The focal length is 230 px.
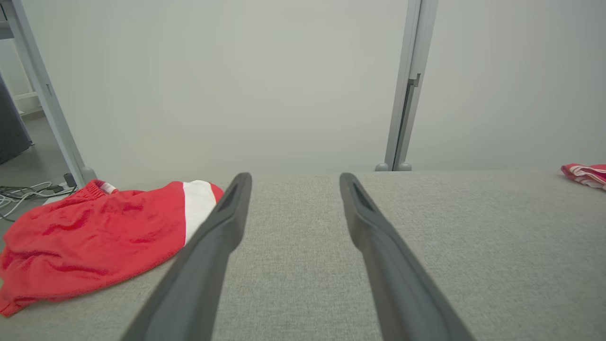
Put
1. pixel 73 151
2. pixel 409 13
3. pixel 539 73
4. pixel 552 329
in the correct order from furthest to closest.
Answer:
1. pixel 73 151
2. pixel 539 73
3. pixel 409 13
4. pixel 552 329

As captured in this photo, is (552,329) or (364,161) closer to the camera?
(552,329)

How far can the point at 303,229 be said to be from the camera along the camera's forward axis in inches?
11.01

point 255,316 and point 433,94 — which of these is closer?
point 255,316

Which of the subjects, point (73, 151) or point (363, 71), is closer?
point (363, 71)

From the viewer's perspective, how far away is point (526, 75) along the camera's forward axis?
593 mm

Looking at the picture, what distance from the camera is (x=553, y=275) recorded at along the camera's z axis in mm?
207

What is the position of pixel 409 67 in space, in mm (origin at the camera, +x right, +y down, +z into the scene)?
(281, -259, 604)

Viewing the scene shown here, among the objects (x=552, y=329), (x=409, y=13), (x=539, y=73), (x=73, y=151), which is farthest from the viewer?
(x=73, y=151)

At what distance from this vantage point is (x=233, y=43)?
577 millimetres

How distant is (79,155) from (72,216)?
65.4 cm

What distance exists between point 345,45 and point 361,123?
214mm

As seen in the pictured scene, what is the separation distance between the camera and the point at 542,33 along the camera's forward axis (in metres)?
0.546

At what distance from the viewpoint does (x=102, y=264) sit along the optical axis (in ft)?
0.726

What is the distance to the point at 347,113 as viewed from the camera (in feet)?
2.152

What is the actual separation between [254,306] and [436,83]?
26.42 inches

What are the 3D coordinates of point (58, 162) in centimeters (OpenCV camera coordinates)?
(-132.8, -1.9, 119.7)

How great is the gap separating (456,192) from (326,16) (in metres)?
0.479

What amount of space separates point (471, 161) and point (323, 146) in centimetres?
47.1

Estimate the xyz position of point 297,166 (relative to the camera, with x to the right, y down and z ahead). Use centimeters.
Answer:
(-1.6, 0.1, 73.5)

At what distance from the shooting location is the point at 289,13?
21.46 inches

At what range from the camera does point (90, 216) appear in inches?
10.48

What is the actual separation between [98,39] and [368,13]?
2.259 ft
